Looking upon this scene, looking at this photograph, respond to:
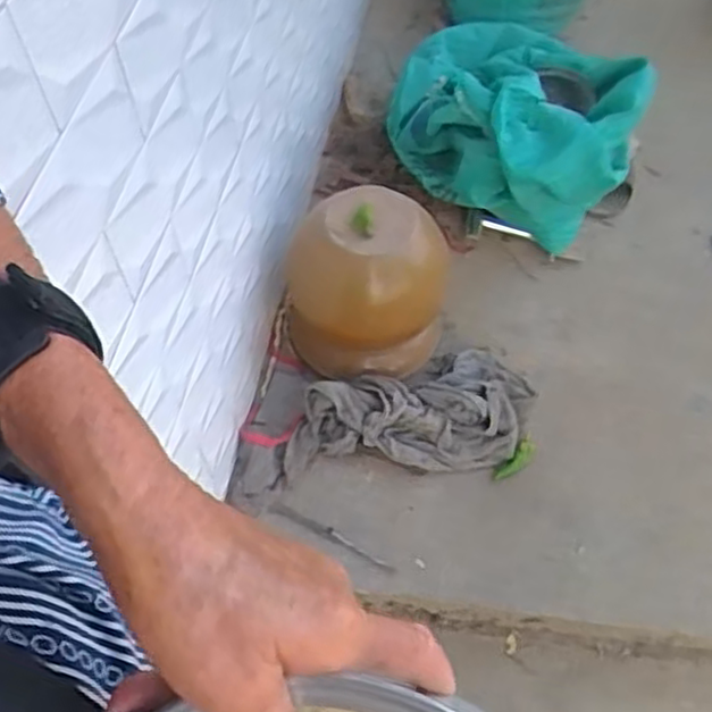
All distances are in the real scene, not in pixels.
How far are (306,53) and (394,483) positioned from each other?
2.135ft

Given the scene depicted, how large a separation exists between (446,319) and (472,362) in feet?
0.287

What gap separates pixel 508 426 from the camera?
1.135 meters

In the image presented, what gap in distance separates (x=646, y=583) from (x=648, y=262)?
53.7 centimetres

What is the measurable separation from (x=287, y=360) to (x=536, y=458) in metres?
0.402

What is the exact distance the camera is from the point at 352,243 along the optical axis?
3.332 feet

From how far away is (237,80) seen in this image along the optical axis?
2.887 feet

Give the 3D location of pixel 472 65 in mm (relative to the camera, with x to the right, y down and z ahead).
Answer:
(201, -500, 1332)

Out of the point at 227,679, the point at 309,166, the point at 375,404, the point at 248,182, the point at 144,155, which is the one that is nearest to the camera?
the point at 227,679

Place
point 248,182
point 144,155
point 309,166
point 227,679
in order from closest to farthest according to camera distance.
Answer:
point 227,679, point 144,155, point 248,182, point 309,166

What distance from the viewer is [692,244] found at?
1.330 meters

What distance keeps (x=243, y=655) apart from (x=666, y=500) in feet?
3.247

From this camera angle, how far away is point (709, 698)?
3.468ft

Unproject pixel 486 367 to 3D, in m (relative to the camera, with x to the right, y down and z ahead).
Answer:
(0.200, 0.017, 1.205)

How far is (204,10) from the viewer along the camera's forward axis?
2.475 feet

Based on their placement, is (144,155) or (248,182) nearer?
(144,155)

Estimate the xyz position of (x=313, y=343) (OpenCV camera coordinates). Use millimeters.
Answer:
(-64, -20, 1210)

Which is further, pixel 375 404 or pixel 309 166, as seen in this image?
pixel 309 166

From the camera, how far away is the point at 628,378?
1.196 m

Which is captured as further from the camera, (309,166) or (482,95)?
(309,166)

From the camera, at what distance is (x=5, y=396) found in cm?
26.6

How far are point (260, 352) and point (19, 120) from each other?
72.7cm

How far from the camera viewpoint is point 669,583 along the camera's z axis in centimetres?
105.9
